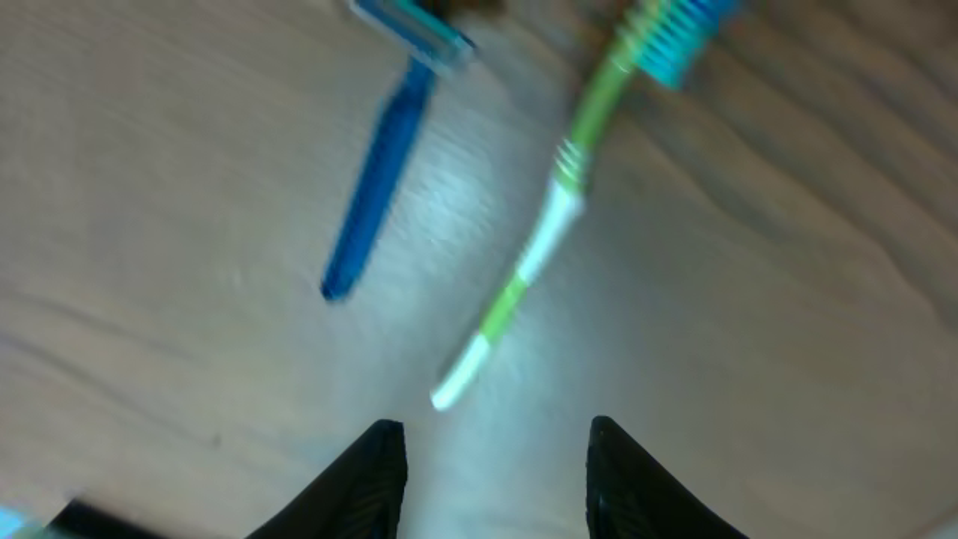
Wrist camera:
If this photo were rotated 90 degrees counterclockwise, would the razor seen at 380,178 end up above or below the toothbrush seen at 541,256?
1. below
2. above
-> 1
If a flashlight at the toothbrush seen at 541,256 were aimed straight at the razor seen at 380,178, which way across the photo would its beam point, right or left?
1. right
2. left
-> 2
